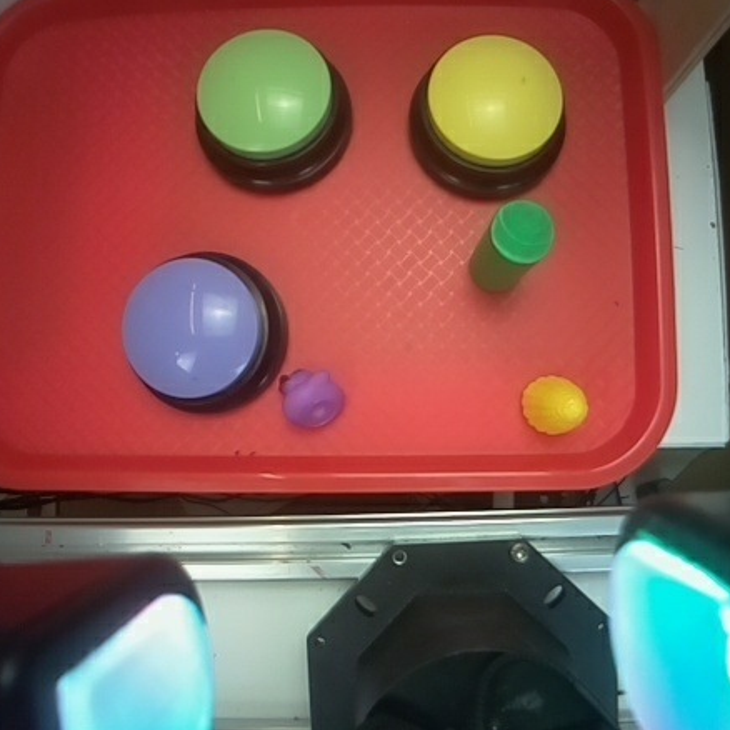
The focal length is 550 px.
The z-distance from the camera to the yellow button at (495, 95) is 274mm.
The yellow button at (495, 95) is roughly 69mm across.
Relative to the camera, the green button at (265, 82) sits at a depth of 274mm.
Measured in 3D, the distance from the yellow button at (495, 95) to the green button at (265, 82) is 118mm.
